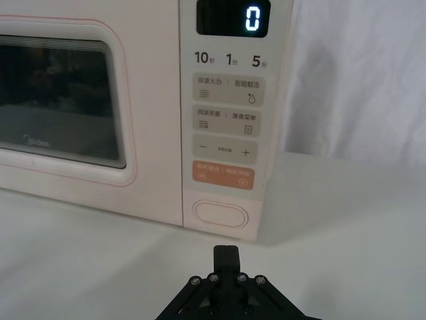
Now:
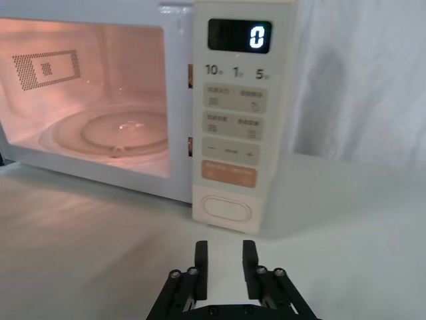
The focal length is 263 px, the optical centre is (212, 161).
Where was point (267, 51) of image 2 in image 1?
[264, 35]
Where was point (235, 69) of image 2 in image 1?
[229, 56]
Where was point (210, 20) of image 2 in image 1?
[199, 1]
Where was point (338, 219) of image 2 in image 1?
[338, 220]
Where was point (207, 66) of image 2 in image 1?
[196, 53]
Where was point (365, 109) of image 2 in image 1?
[357, 105]
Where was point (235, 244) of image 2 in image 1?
hidden
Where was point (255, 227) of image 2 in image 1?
[252, 232]
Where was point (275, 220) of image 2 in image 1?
[273, 223]
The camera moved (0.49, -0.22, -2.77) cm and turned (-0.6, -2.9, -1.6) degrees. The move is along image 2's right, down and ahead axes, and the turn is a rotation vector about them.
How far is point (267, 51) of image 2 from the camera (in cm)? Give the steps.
In image 1: (264, 35)
Lens distortion: small
With the camera's turn undone = (264, 35) rotated by (0.6, 2.9, 1.6) degrees = (282, 32)
Disparity in y = 32 - 51 = -19 px
Pixels from centre = 32 - 161 = -129 px
Depth = (focal length * move down - pixels from centre * move ahead) / disparity = (263 * (-0.22) - (-129) * (-2.77)) / (-19) = (-57.86 - 357.33) / (-19) = -415.19 / (-19) = 21.9 cm
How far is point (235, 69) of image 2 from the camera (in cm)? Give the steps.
In image 1: (229, 56)
Lens distortion: small
With the camera's turn undone = (229, 56) rotated by (0.6, 2.9, 1.6) degrees = (246, 53)
Disparity in y = 53 - 69 = -16 px
Pixels from centre = 53 - 161 = -108 px
Depth = (focal length * move down - pixels from centre * move ahead) / disparity = (263 * (-0.22) - (-108) * (-2.77)) / (-16) = (-57.86 - 299.16) / (-16) = -357.02 / (-16) = 22.3 cm
